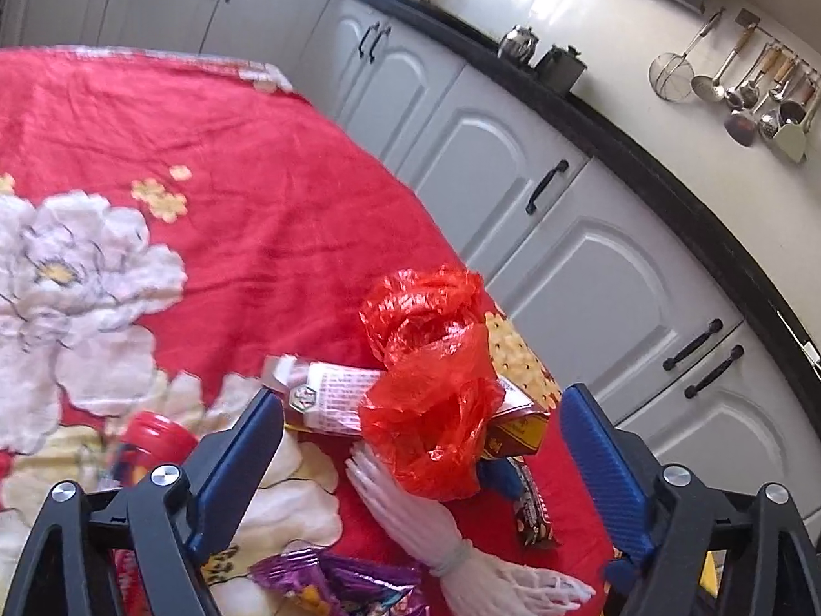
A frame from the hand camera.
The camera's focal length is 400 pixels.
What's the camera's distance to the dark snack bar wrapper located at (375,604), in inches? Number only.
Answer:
4.4
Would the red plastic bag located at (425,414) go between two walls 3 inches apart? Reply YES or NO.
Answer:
YES
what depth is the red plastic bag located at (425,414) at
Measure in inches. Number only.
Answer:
5.5
